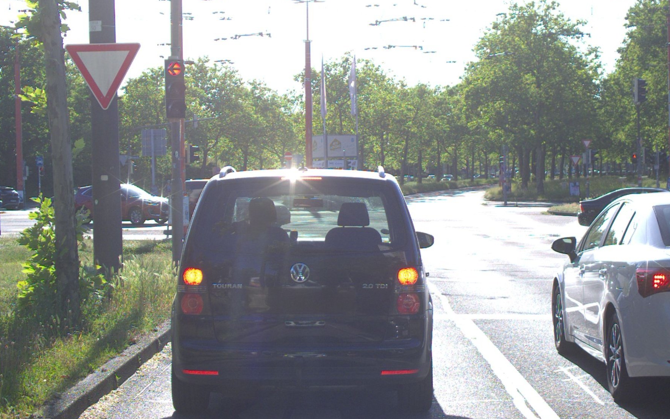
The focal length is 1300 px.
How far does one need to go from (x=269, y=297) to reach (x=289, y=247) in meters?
2.10

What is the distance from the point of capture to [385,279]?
26.3 feet

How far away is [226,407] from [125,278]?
18.3ft

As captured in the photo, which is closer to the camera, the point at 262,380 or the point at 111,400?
the point at 262,380

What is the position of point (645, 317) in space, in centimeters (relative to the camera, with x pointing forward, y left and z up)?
(854, -204, -70)

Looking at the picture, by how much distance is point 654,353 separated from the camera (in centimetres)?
841

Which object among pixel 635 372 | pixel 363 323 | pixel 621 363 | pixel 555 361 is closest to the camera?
pixel 363 323

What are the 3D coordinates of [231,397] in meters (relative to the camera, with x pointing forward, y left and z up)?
(8.09, 0.64, -1.17)

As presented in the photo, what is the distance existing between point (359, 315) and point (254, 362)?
27.9 inches

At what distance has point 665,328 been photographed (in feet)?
27.2

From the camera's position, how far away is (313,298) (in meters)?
8.04

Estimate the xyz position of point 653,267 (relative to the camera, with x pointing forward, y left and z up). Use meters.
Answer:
(8.46, -2.08, -0.38)

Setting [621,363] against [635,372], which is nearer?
[635,372]

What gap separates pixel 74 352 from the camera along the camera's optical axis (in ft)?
34.2

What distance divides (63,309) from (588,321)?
15.4 ft

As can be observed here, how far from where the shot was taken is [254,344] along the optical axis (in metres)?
8.00

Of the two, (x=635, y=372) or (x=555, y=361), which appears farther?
(x=555, y=361)

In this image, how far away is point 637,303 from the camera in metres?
8.68

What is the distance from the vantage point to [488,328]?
13794 mm

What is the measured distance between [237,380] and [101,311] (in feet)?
14.4

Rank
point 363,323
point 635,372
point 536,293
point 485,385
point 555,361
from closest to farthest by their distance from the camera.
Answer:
point 363,323, point 635,372, point 485,385, point 555,361, point 536,293

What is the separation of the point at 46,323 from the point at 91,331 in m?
0.66

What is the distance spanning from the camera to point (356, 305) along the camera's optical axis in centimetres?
797
